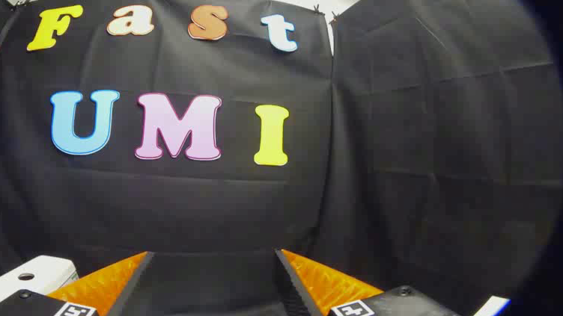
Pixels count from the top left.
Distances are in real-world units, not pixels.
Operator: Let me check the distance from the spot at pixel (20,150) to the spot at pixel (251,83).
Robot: about 1117 mm
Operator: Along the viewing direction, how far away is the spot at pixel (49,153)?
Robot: about 655 mm
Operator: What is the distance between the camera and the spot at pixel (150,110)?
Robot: about 864 mm
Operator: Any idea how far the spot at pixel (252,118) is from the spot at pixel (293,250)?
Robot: about 745 mm
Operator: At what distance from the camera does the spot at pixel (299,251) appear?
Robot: about 1142 mm
